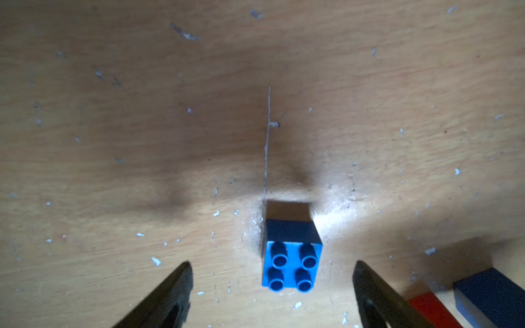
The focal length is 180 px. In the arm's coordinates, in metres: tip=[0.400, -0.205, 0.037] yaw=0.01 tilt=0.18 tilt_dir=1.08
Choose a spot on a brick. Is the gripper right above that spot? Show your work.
Brick: at (292, 266)
Where the gripper would land: (264, 257)
Error right in the picture ≈ 0.015 m
Error up in the picture ≈ -0.005 m
Picture right, in the arm's axes = (cos(yaw), sin(yaw)) = (cos(0.01), sin(0.01)) = (1.000, 0.010)
Picture up, in the arm's axes = (-sin(yaw), cos(yaw)) = (-0.010, 1.000)
Move = error right × picture right + error up × picture up = 0.015 × (1.000, 0.010) + (-0.005) × (-0.010, 1.000) = (0.015, -0.005) m
Goal = tip + move = (0.400, -0.205) + (0.015, -0.005) = (0.415, -0.210) m
Distance to move = √(0.015² + (-0.005)²) = 0.016 m
Lined up (within 0.02 m)? 0.016 < 0.02, so yes
